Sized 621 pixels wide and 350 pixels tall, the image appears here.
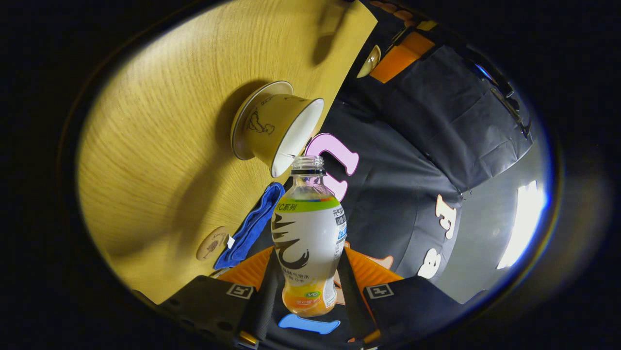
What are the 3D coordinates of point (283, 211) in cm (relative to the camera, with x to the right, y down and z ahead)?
(-1.9, 2.6, 10.6)

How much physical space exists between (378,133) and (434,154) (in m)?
0.514

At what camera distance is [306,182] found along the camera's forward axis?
122 millimetres

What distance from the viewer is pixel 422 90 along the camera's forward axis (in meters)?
0.607

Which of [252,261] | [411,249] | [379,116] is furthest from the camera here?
[379,116]

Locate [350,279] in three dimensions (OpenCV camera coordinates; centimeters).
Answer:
(2.6, 7.6, 8.1)

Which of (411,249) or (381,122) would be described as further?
(381,122)

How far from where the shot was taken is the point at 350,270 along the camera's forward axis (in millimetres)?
92

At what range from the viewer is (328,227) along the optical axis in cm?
10.3

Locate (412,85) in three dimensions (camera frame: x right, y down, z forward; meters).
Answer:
(0.618, -0.643, 0.625)

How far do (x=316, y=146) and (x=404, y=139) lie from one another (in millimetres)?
632

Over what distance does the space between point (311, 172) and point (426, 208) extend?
39.24 inches

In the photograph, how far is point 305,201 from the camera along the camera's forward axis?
108 mm

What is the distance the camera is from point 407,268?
610 mm

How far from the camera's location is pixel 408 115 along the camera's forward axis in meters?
0.797

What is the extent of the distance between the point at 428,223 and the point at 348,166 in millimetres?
667

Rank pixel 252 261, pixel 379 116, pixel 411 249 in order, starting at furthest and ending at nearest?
1. pixel 379 116
2. pixel 411 249
3. pixel 252 261

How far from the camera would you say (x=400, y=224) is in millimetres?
698

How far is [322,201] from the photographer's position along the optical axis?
0.362ft

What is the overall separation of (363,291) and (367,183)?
0.768 meters

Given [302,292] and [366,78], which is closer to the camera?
[302,292]

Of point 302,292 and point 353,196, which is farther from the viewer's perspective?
point 353,196

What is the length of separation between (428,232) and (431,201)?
0.773 feet
